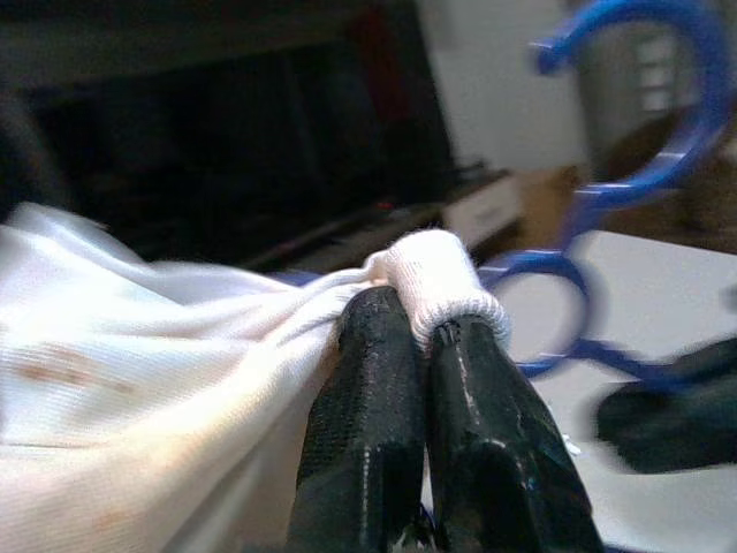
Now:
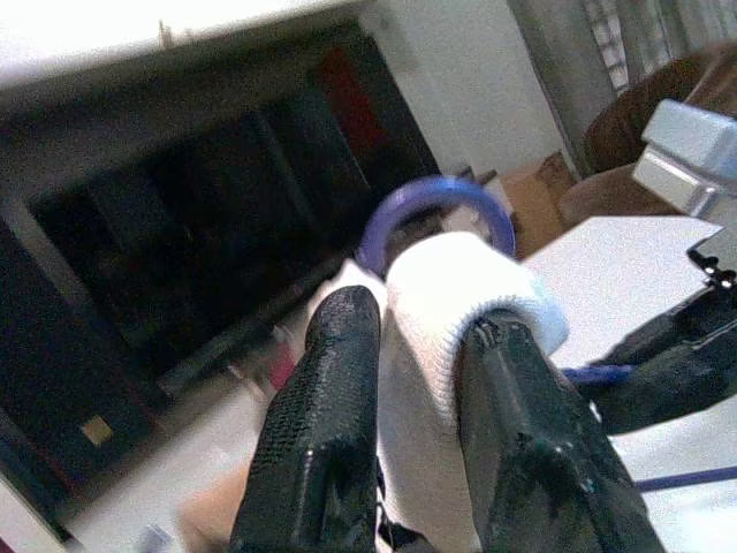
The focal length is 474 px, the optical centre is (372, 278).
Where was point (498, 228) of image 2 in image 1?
moved
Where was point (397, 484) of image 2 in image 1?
hidden
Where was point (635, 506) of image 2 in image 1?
on the gripper
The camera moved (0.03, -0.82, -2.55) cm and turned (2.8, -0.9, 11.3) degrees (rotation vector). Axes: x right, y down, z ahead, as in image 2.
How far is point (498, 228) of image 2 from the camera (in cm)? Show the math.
Same point in image 1: it moved, so can't triangulate
Estimated depth: about 15.4 cm
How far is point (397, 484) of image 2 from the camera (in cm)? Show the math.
Same point in image 1: hidden, so can't triangulate
Estimated depth: about 10.2 cm
